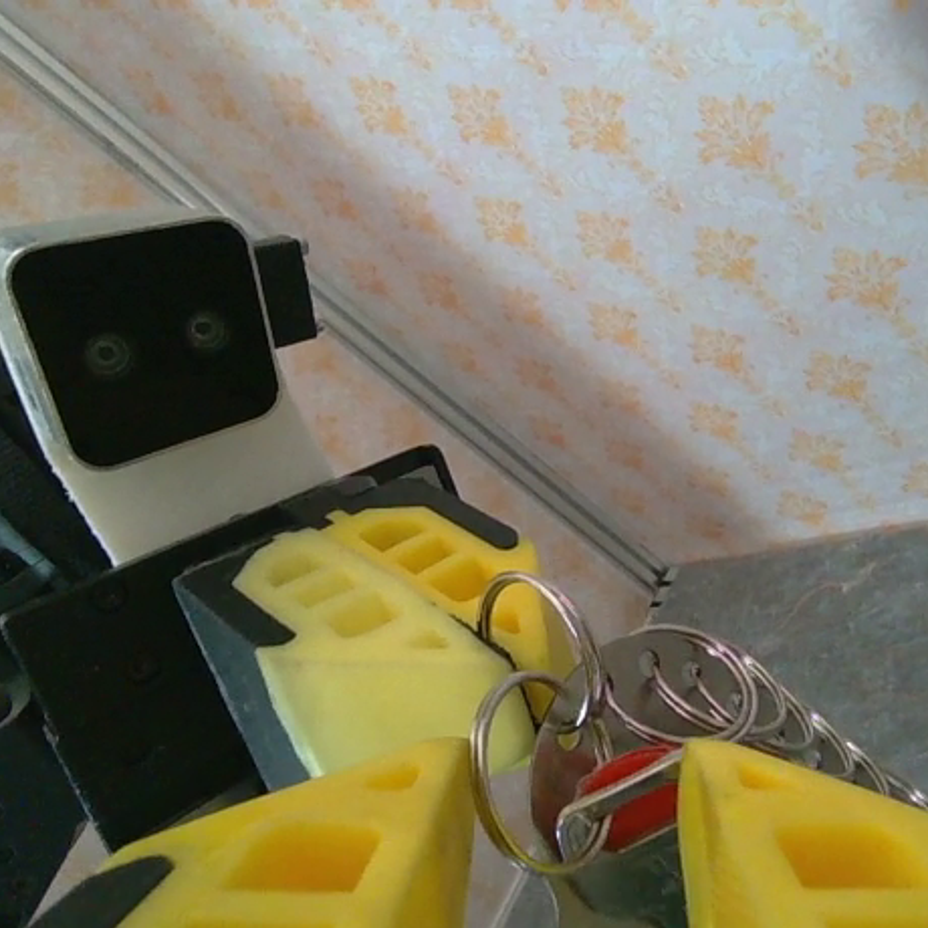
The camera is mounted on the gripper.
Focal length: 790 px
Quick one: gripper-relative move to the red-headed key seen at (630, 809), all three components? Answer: 0.6 cm right, 0.9 cm down and 0.3 cm forward
